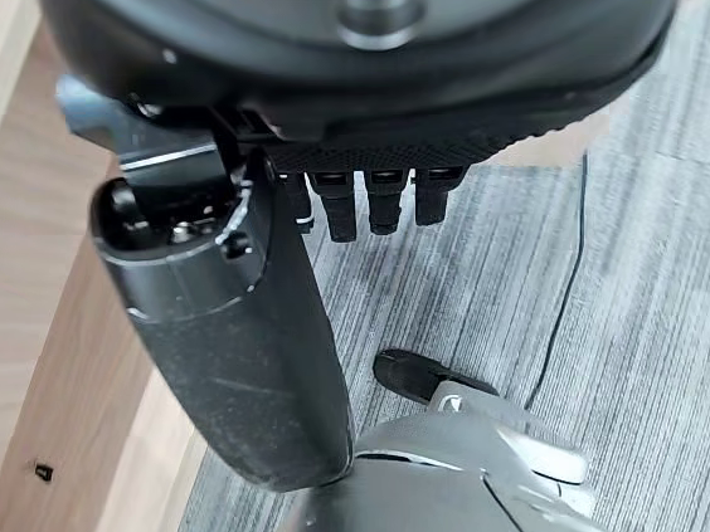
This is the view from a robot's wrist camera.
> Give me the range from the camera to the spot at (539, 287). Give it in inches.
22.5 in.
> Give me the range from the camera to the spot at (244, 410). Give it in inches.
3.3 in.
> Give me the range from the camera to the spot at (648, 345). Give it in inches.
21.5 in.
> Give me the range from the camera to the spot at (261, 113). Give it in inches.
2.4 in.
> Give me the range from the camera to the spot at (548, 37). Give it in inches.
1.9 in.
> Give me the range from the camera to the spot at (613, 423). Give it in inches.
21.3 in.
